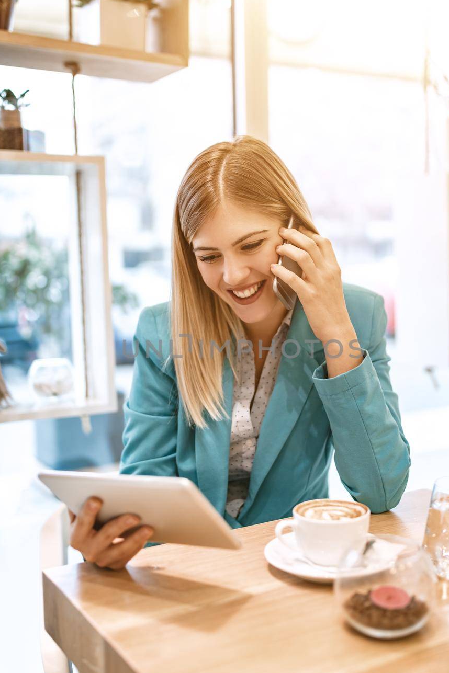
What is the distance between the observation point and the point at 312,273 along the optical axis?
1.33 metres

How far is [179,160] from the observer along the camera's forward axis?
2151mm

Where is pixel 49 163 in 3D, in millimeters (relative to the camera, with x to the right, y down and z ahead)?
(-413, -409, 1743)

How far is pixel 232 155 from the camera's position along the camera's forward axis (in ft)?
4.64

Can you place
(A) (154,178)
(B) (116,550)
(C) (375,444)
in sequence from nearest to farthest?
(B) (116,550), (C) (375,444), (A) (154,178)

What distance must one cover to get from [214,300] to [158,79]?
0.82 m

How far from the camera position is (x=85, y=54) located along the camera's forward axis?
1.74 m

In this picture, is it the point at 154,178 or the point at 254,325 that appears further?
the point at 154,178

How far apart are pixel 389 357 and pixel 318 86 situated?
124 centimetres

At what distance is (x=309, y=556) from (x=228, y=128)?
5.13 feet

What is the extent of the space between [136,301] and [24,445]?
51cm

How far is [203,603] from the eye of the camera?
842 mm

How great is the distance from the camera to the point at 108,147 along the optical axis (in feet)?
6.66

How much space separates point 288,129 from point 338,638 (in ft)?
6.04

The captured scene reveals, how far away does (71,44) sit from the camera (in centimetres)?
172

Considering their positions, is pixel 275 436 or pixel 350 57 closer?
pixel 275 436

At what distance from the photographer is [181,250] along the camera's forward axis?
148cm

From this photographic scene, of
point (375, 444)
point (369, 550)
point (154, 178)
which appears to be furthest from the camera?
point (154, 178)

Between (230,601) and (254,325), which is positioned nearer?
(230,601)

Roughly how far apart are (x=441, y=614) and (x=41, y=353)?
141cm

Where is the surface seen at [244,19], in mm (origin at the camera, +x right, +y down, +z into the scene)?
(59, -924, 2139)

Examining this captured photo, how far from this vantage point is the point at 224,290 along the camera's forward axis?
1.43m

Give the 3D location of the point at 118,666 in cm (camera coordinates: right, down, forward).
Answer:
(-11, 33, 74)
